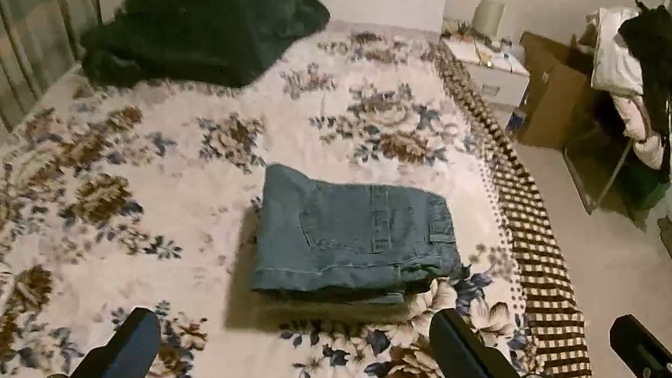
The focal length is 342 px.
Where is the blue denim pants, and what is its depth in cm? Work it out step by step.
Pixel: (355, 233)
Edges: (258, 227), (459, 255)
Span in pixels = sqrt((459 - 258)^2 + (255 - 227)^2) = 203 px
Real span: about 30.9 cm
Depth = focal length * real span / span in pixels = 342 * 30.9 / 203 = 52.1 cm
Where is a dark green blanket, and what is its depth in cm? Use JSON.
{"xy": [202, 18], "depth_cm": 95.9}
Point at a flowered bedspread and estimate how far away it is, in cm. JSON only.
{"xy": [123, 179], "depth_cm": 71.1}
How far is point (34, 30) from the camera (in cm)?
93.1
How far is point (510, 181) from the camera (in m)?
0.724
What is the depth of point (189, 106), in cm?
89.3
